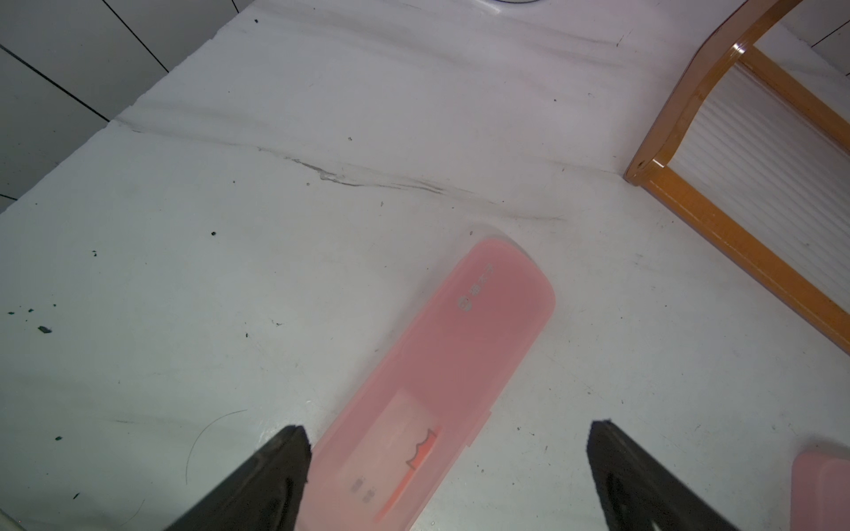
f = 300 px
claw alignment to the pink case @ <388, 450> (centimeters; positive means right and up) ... [-3, -10]
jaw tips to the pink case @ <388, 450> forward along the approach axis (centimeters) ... 6
